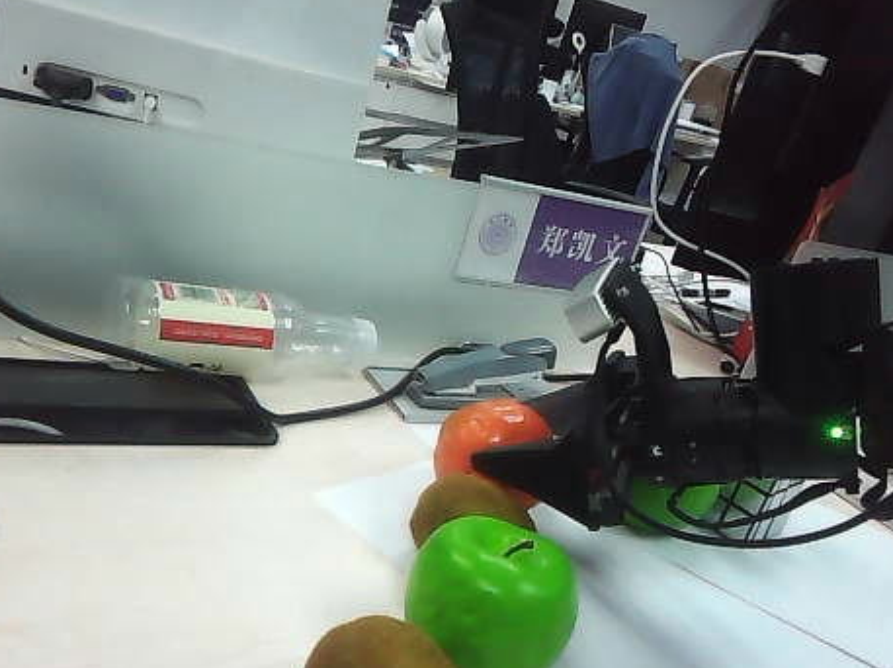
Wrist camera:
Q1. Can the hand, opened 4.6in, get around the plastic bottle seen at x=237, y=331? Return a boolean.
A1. true

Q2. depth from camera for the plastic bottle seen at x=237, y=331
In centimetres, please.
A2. 62.9cm

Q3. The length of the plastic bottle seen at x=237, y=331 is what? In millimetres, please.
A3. 196mm

